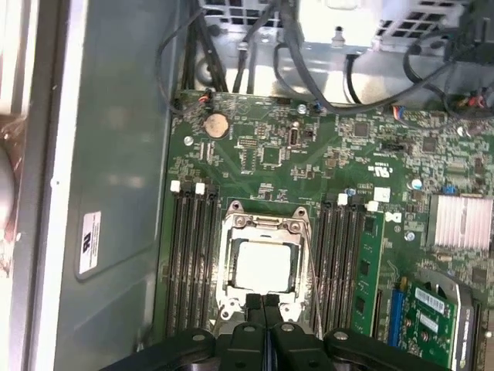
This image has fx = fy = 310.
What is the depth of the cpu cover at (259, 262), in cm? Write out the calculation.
True span ~ 8.0 cm
Endpoints: (218, 259), (312, 266)
Span in the image = sqrt((312 - 218)**2 + (266 - 259)**2) = 94 px
Distance = focal length * true span / span in the image = 310 * 8.0 / 94 = 26.4 cm
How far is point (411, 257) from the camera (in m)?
0.257
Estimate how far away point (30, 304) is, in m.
0.117
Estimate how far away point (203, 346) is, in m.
0.103
